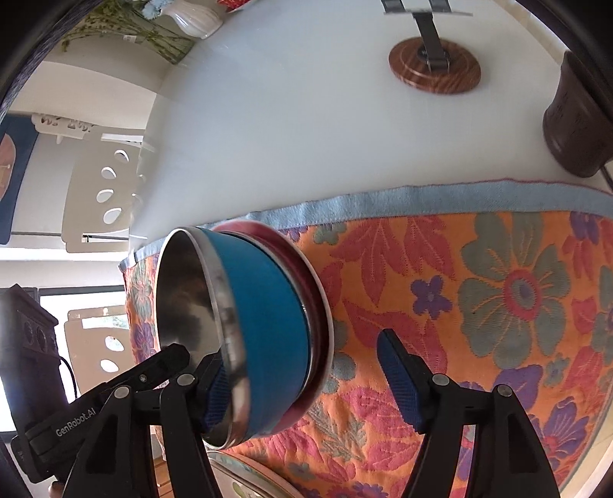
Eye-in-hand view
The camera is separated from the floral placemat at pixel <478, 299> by 4.9 in.
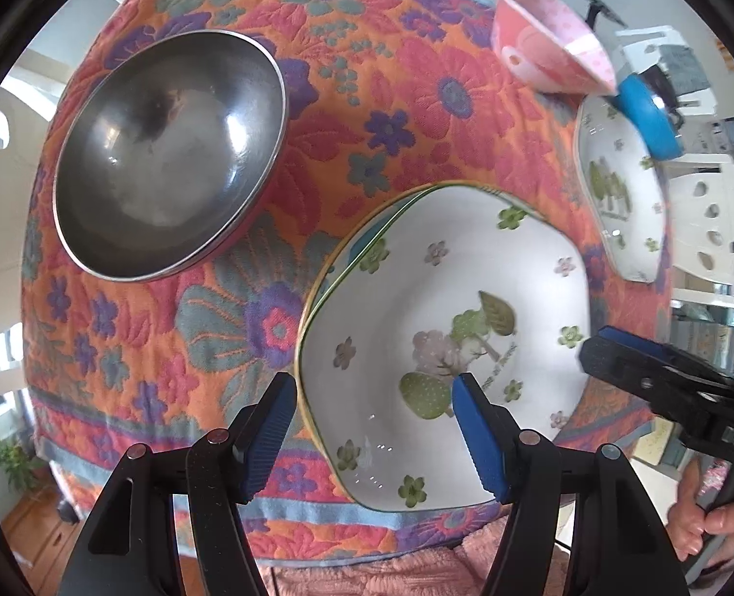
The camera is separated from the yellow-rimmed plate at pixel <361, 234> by 5.1 in.
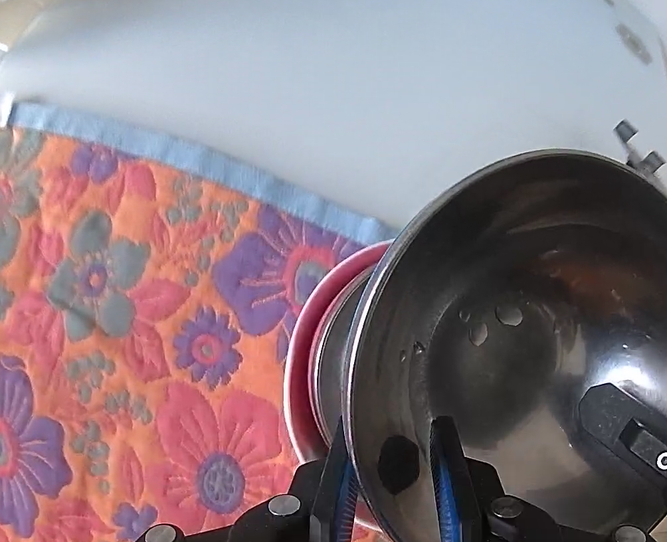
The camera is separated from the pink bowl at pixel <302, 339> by 6.9 in.
